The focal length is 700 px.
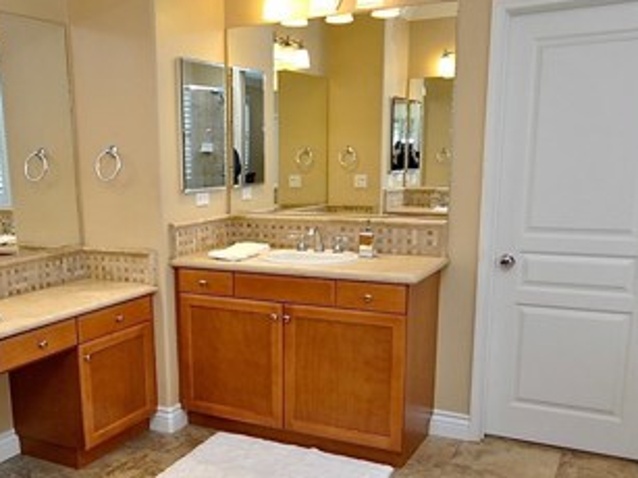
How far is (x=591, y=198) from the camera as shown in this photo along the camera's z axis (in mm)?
3337

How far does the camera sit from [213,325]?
349 centimetres

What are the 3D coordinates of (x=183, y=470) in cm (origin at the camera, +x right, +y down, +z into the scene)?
(-62, 107, 310)

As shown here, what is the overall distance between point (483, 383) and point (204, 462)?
143 centimetres

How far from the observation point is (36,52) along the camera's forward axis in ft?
11.0

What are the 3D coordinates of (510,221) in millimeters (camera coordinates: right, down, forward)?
(880, -71, 3473)

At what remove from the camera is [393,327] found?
313 centimetres

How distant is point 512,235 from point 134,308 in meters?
1.83

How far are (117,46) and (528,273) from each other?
2.24 meters

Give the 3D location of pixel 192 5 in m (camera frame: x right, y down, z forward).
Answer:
(-0.65, -1.17, 3.60)

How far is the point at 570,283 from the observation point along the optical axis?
341 cm

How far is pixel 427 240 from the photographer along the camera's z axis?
11.7ft

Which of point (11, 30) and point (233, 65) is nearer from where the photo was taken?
point (11, 30)

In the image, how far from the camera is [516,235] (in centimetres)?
347

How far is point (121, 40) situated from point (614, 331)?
8.69 ft

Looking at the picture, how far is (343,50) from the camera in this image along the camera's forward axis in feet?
12.2

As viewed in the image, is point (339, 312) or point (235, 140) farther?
point (235, 140)

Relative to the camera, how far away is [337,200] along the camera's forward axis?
3822 mm

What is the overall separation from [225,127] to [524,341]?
1899mm

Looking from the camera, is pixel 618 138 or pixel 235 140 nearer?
pixel 618 138

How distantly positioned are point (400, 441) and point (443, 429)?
525mm
